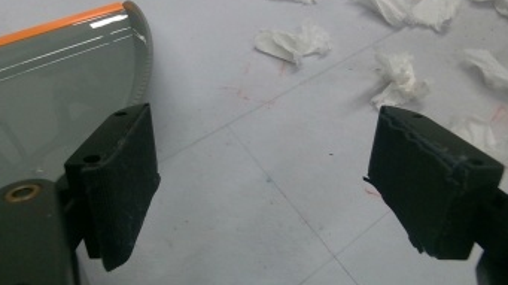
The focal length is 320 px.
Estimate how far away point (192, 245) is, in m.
0.156
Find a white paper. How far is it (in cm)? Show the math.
Location: (285, 45)
Opposite edges: (262, 51), (328, 36)
Span in the image = √((328 - 262)² + (51 - 36)²) = 68 px
Actual span ≈ 4.8 cm
Distance = focal length × actual span / span in the image = 320 × 4.8 / 68 = 22.6 cm
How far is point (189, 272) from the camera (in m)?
0.150
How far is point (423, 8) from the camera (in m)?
0.244
